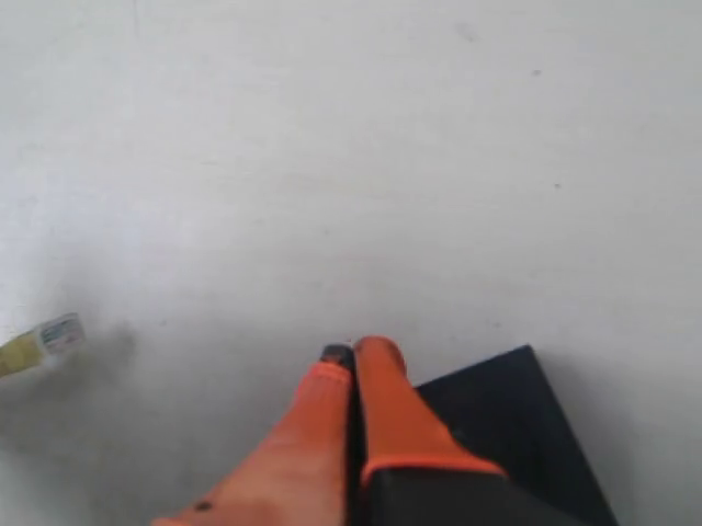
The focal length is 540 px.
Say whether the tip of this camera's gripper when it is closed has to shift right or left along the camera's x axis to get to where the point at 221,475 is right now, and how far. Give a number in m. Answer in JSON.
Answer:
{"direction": "left", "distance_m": 0.048}

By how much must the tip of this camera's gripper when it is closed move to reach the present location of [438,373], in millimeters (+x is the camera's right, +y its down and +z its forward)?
(29, 13, 70)

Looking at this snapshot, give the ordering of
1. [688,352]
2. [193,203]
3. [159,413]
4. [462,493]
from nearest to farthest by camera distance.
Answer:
[462,493] < [688,352] < [159,413] < [193,203]

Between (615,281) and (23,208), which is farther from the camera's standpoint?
(23,208)

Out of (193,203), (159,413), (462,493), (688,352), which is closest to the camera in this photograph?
(462,493)

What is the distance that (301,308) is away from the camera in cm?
20.7

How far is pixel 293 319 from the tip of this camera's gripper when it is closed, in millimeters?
89

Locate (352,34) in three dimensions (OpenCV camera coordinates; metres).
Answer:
(0.001, -0.089, 0.234)

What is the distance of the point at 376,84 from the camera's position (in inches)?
8.88

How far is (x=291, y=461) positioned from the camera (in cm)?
7.3

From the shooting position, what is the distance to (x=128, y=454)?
0.205m

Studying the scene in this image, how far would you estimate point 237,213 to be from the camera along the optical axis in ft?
0.731

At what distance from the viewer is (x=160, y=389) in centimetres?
20.9

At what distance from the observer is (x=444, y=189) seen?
8.18 inches

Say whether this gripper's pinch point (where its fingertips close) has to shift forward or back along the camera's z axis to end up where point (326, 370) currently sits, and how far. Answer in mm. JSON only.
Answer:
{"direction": "back", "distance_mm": 19}

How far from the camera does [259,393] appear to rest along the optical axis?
201mm

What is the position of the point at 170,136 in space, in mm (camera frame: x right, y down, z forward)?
(-79, -46, 239)

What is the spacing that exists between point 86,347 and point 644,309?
209 mm

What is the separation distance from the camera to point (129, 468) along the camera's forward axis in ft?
0.667

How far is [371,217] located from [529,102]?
0.248 feet

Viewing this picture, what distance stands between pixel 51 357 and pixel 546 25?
0.240m

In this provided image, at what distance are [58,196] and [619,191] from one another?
23.0 cm

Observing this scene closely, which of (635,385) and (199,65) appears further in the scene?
(199,65)

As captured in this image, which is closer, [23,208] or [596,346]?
[596,346]

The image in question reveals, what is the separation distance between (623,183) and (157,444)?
196 millimetres

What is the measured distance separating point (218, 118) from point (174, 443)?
0.133 metres

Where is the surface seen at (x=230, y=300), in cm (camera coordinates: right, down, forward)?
(-4.7, 2.4, 21.3)
